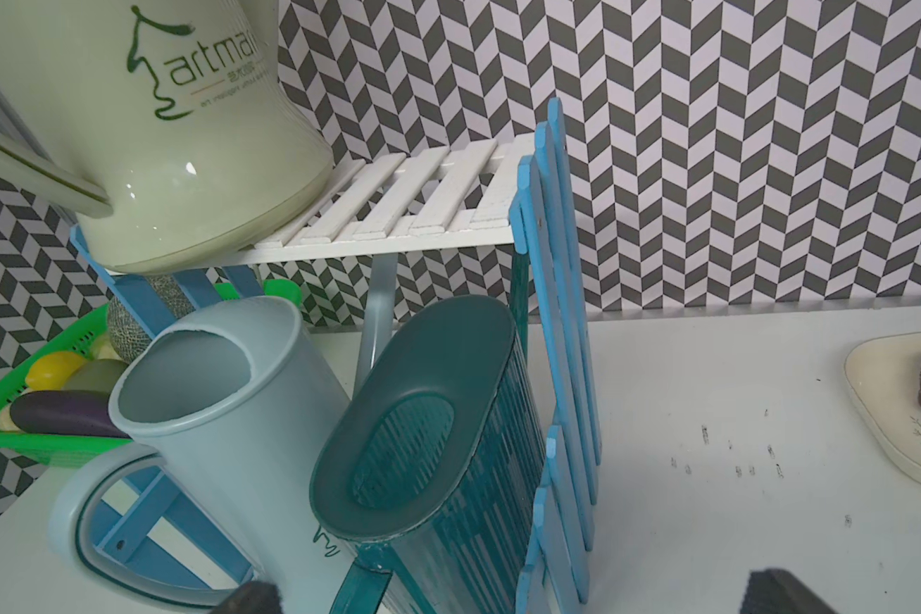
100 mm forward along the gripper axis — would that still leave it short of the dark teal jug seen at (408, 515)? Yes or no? no
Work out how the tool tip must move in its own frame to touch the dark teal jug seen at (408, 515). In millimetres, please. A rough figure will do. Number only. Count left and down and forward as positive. [+25, +79, +87]
